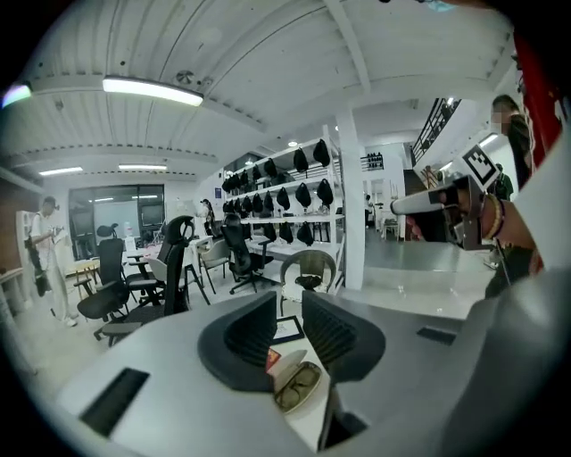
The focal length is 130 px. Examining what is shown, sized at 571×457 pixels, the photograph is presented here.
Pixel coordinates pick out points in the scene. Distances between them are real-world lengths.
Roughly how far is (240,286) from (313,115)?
9.419 ft

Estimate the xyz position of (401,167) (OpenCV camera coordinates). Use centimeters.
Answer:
(274.1, -145.9, 256.1)

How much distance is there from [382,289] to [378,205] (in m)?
5.04

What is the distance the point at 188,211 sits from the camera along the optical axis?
148.56 inches

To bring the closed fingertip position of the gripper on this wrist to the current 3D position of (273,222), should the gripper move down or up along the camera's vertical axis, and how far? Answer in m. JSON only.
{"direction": "up", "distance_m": 0.110}

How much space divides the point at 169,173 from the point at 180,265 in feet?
13.99

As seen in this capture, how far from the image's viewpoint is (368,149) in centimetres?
624.9

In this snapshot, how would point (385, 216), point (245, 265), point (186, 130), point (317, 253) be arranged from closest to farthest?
point (317, 253) < point (245, 265) < point (186, 130) < point (385, 216)

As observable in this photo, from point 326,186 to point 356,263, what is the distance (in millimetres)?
1149

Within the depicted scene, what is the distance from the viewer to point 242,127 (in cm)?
221.4

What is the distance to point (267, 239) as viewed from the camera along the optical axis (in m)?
1.91

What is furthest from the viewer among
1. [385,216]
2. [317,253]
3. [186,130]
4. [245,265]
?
[385,216]

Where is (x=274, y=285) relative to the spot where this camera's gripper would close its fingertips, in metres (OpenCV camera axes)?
(-0.229, 0.853, 1.879)

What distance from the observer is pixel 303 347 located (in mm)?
347

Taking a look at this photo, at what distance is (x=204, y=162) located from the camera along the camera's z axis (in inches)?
122.83

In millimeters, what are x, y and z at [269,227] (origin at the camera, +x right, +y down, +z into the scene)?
(-241, 2, 1717)

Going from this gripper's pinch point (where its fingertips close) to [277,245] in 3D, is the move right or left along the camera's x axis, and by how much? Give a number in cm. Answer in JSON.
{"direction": "left", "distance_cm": 15.8}

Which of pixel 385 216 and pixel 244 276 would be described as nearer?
pixel 244 276

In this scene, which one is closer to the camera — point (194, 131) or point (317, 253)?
point (317, 253)

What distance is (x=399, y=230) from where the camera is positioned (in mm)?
2755

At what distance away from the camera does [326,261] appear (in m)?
1.30

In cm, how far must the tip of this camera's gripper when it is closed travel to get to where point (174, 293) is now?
80.2

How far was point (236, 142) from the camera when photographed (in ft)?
9.03

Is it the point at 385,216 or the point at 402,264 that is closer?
the point at 402,264

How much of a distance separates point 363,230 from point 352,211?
0.29 metres

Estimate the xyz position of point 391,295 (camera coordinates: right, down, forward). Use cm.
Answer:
(132.4, 89.1, 137.9)

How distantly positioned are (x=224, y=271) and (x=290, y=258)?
1.60 metres
